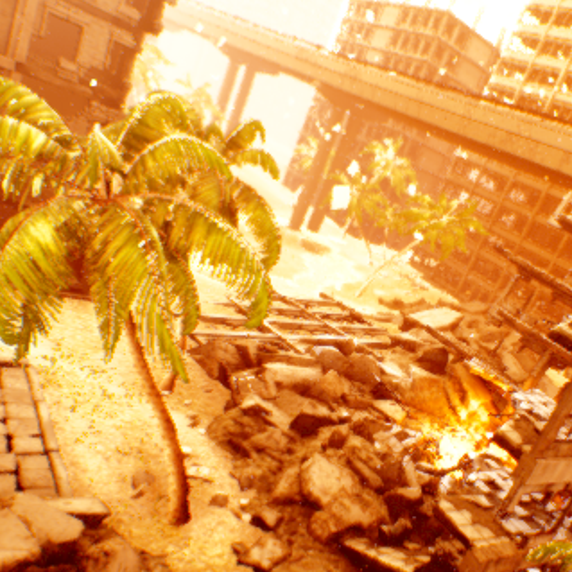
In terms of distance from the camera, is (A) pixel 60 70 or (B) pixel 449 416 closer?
(A) pixel 60 70

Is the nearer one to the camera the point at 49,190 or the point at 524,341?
the point at 524,341

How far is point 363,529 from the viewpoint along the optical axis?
1793 cm

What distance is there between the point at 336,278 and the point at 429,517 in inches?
1808

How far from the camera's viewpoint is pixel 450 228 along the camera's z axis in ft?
166

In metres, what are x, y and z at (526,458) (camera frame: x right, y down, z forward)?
(5.59, 4.01, 12.25)

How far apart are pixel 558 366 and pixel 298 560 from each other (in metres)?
18.6

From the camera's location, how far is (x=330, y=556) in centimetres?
1690

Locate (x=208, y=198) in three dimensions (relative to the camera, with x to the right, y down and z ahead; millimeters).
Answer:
(-2449, -2948, 21447)

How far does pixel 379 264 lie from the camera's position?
69302mm

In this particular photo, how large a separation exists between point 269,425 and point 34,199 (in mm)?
17365

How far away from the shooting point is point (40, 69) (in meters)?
27.1

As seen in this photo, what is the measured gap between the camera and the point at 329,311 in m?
41.6

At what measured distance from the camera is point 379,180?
73544 mm

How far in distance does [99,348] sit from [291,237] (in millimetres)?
48748

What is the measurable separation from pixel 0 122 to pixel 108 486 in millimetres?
10212

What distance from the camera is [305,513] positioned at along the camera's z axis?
59.7 ft

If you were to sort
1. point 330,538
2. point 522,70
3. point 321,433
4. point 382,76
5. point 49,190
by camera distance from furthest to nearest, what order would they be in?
point 522,70, point 382,76, point 49,190, point 321,433, point 330,538

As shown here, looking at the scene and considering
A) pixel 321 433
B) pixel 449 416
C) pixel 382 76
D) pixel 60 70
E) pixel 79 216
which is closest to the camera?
pixel 79 216

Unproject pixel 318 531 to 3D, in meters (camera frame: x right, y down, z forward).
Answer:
(1.04, 7.68, 17.35)

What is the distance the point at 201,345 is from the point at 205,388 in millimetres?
2984

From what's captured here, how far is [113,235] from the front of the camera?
13.2m

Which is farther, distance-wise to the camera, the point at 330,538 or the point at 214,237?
the point at 330,538
